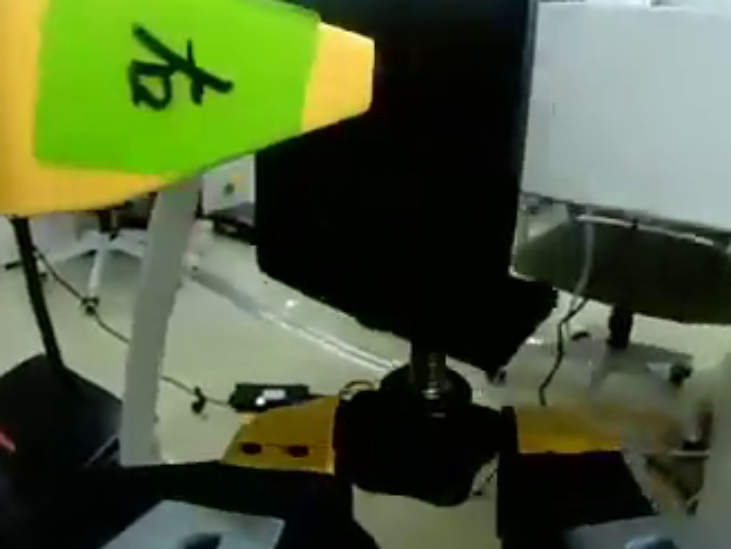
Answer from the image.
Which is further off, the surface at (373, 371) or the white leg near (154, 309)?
The surface at (373, 371).

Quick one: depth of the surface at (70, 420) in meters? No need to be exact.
0.81 meters.

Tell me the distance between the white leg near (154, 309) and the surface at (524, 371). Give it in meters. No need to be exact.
0.98 meters.

